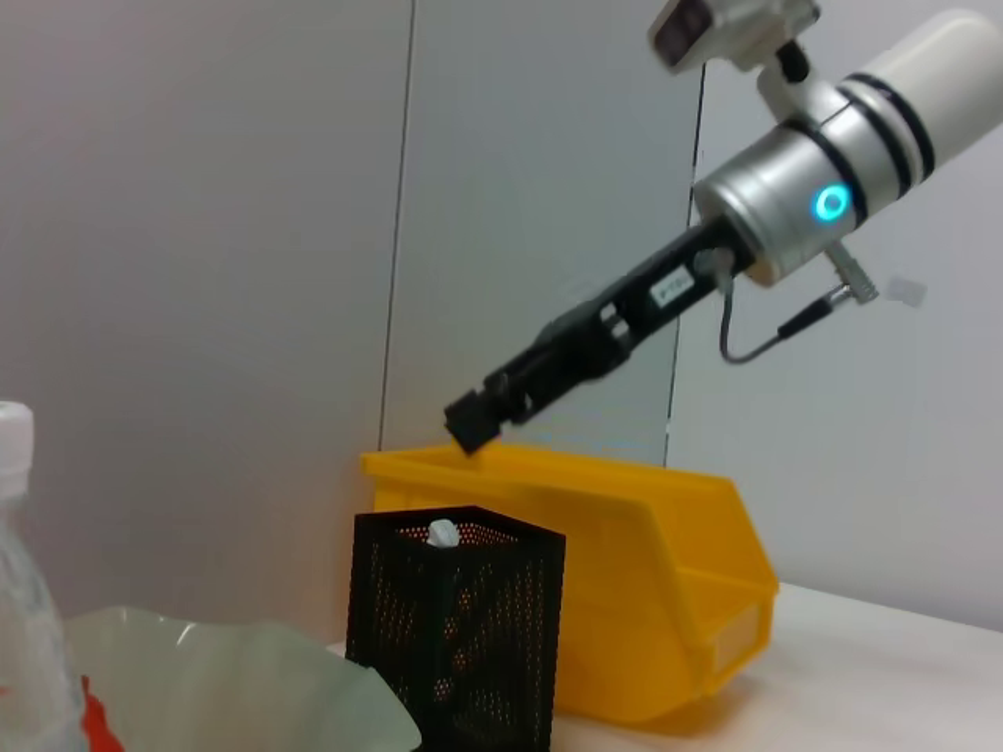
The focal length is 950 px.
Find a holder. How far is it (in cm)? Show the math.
Location: (456, 629)
Edge pixels: (349, 621), (556, 637)
Size in the image = √((556 − 349)² + (637 − 621)²) = 208 px
Physical size ≈ 9.5 cm
Depth = focal length × physical size / size in the image = 950 × 9.5 / 208 = 43.4 cm
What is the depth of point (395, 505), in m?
0.558
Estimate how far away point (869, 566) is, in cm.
83.0
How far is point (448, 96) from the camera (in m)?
0.623
